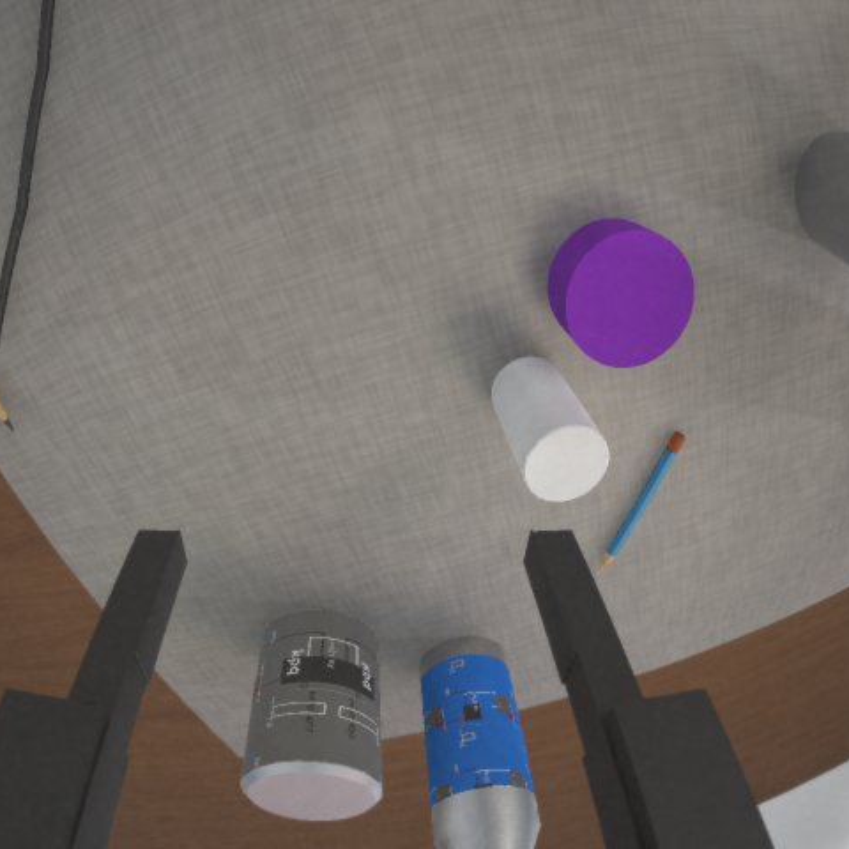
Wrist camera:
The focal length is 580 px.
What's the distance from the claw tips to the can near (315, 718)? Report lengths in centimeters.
17.0 centimeters.
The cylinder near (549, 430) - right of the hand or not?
Yes.
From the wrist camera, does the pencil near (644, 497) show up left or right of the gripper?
Right.
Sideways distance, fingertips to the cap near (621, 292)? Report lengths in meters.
0.107 meters right.
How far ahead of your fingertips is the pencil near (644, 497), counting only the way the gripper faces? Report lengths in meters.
0.124 meters.
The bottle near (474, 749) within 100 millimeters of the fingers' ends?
No.
